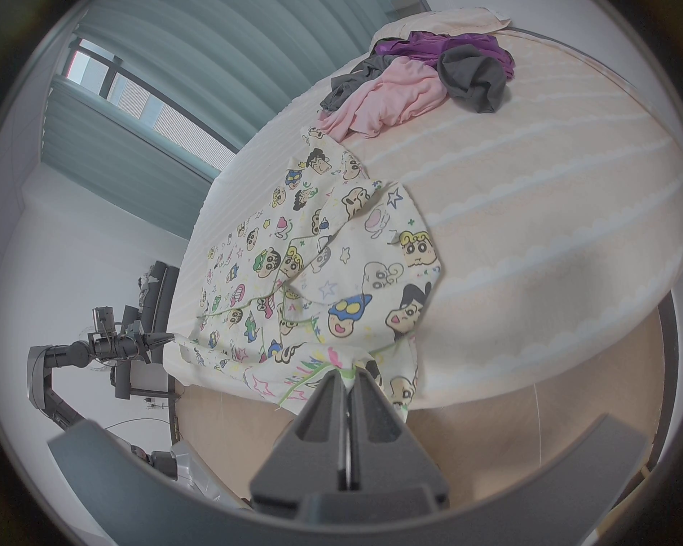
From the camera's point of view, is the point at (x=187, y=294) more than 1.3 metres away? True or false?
False.
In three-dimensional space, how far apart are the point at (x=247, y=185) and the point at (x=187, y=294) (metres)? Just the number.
0.493
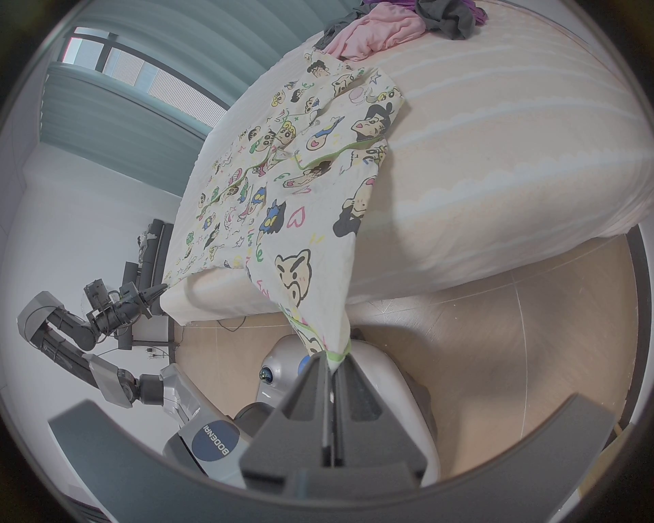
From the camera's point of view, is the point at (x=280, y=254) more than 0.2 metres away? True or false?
False.
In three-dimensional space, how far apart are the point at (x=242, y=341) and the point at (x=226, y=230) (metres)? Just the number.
0.825
